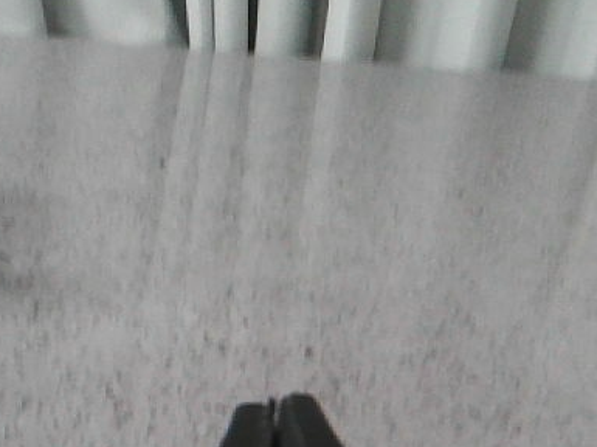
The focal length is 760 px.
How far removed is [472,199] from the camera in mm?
398

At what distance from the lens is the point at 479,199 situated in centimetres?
39.9

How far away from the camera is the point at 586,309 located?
1.008ft

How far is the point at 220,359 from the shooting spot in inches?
9.83

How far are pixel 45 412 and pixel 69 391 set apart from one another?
0.011 meters

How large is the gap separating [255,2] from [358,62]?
0.352 feet

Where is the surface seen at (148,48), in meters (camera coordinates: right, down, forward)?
(-0.119, -0.138, 0.605)

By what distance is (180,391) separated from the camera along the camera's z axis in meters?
0.233

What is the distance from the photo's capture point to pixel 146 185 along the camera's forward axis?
1.216 feet

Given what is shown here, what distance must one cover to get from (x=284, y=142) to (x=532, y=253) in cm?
16.5

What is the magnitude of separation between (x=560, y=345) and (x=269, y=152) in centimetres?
20.6

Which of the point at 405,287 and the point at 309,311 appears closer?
the point at 309,311

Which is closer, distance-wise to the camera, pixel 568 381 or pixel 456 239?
pixel 568 381

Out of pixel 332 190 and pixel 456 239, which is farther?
pixel 332 190

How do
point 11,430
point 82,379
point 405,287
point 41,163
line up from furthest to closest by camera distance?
point 41,163
point 405,287
point 82,379
point 11,430

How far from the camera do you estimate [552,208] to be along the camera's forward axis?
39.9 centimetres

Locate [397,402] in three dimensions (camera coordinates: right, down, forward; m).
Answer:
(0.031, 0.057, 0.240)

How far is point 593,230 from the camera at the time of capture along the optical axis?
0.379 metres

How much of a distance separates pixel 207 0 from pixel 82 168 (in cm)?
29.9

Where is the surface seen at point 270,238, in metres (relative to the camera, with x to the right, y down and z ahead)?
(-0.012, 0.007, 0.335)

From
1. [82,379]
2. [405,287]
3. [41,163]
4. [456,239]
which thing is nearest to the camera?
[82,379]

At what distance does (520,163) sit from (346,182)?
120 millimetres

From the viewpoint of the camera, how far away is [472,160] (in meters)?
0.453
